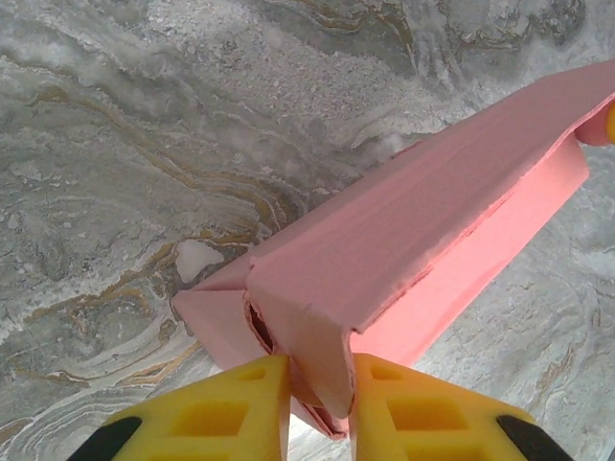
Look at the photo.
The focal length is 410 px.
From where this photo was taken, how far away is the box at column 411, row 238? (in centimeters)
8.3 centimeters
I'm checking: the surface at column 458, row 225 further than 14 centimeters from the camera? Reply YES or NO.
NO
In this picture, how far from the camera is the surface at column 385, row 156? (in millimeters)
249 millimeters
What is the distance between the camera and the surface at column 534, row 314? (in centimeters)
29.7 centimeters
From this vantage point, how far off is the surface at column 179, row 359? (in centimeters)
18.2 centimeters
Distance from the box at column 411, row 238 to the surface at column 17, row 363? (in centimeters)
15.8 centimeters
